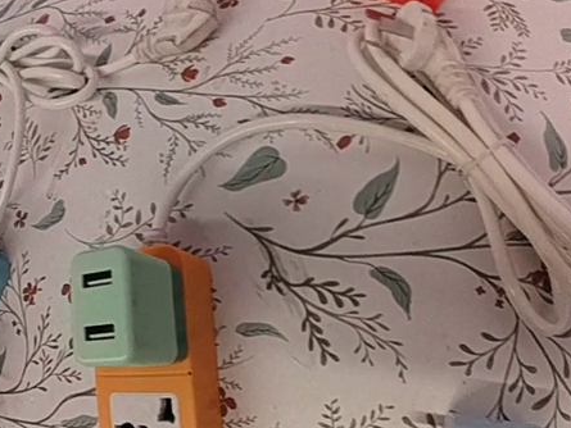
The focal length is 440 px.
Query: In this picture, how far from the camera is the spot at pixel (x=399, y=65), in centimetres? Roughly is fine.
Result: 19 cm
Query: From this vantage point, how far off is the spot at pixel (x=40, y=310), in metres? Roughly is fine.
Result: 0.22 m
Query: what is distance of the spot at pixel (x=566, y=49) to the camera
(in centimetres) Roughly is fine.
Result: 20 cm
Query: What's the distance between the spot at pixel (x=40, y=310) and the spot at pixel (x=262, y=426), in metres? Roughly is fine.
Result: 0.14 m
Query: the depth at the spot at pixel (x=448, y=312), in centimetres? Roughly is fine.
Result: 18 cm
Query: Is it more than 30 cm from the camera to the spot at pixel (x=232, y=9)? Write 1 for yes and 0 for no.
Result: 0
